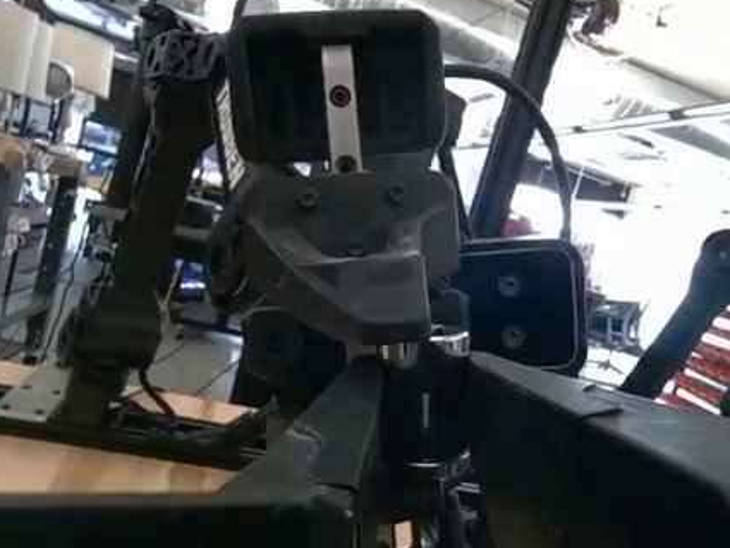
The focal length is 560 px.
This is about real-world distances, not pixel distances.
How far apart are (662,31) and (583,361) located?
15.732 feet

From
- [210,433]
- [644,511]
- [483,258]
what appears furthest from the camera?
[210,433]

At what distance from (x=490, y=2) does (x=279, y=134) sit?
14.652ft

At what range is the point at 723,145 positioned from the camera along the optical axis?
4.746 meters

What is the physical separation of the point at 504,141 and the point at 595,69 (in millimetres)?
4569

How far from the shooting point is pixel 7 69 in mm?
1764

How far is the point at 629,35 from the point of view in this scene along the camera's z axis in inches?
165.67

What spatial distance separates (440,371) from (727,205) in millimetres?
5736

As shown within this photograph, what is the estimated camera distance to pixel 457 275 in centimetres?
19.9

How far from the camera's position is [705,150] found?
4.773m

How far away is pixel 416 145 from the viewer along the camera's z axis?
0.574 ft

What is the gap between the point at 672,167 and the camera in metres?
4.851

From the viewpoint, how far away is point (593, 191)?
506.6 centimetres

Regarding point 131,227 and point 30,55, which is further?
point 30,55

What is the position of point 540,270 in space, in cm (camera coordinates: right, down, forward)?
(6.2, -0.1, 19.6)

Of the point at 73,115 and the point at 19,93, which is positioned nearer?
the point at 19,93

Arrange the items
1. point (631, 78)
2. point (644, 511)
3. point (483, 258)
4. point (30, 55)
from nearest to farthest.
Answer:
1. point (644, 511)
2. point (483, 258)
3. point (30, 55)
4. point (631, 78)

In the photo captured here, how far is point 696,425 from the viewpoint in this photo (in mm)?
59

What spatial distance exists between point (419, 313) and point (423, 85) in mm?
93

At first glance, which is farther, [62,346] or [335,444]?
[62,346]

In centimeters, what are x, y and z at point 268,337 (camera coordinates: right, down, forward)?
(-3.2, 2.1, 18.6)

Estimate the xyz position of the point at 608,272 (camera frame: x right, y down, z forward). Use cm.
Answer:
(221.4, -1.4, 498.2)

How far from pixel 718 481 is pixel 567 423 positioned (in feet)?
0.085
